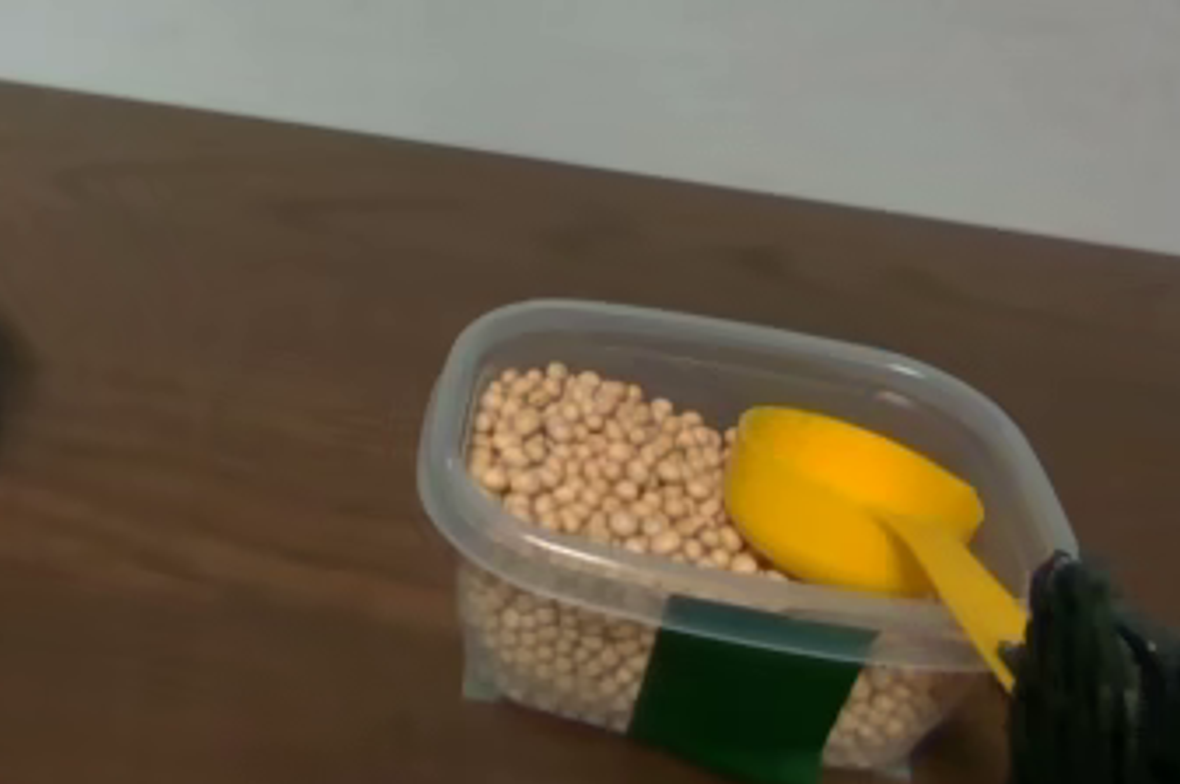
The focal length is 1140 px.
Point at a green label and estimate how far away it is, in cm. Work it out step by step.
Pixel: (737, 708)
Opposite edges: (654, 656), (833, 716)
Size in pixels = sqrt((833 - 654)^2 + (716 - 656)^2) = 189 px
Physical size ≈ 4.4 cm
Distance from the camera = focal length * physical size / size in pixels = 1140 * 4.4 / 189 = 26.5 cm
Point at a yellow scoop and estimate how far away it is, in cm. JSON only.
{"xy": [852, 512], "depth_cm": 27.0}
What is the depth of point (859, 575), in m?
0.265
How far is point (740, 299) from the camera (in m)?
0.509
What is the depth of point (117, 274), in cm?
47.9
